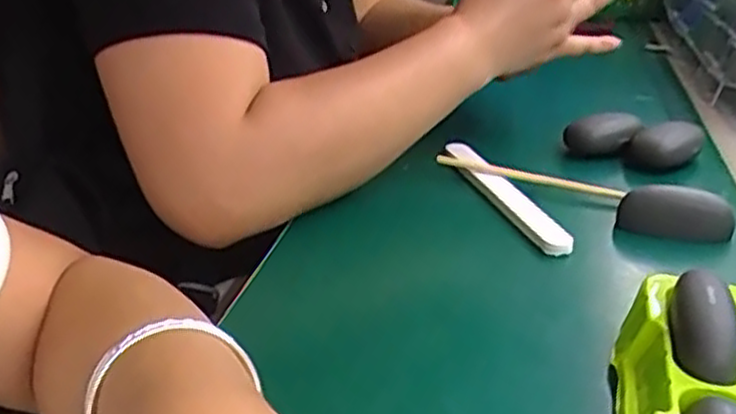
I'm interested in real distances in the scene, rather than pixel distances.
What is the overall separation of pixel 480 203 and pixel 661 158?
14.8 cm

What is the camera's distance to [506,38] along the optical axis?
50.1 centimetres

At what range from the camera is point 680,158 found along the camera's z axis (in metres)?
0.577

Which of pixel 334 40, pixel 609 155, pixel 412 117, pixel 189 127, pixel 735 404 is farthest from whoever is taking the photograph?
pixel 334 40

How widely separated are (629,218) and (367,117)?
0.630ft

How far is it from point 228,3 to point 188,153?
0.342ft

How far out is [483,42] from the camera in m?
0.518

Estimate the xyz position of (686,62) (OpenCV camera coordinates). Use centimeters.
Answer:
(32.9, -14.9, 78.8)

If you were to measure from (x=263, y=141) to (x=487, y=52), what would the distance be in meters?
0.172

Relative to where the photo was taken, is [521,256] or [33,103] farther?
[33,103]

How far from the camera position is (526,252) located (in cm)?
47.3

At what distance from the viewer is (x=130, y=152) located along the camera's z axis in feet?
1.515

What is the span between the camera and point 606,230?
0.486 metres

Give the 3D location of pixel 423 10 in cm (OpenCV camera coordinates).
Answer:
(5.9, -20.8, 80.7)

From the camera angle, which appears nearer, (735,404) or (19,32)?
(735,404)

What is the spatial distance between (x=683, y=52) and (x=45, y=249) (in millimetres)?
666

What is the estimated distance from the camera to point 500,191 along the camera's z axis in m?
0.528

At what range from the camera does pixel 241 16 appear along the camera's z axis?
47.9cm

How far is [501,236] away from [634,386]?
0.177 meters

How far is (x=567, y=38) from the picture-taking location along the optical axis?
58.1 centimetres

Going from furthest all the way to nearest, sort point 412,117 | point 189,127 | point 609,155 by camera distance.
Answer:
point 609,155
point 412,117
point 189,127

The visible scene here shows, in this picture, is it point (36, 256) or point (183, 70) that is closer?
point (36, 256)

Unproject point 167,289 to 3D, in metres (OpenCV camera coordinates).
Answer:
(-0.088, 0.036, 0.334)
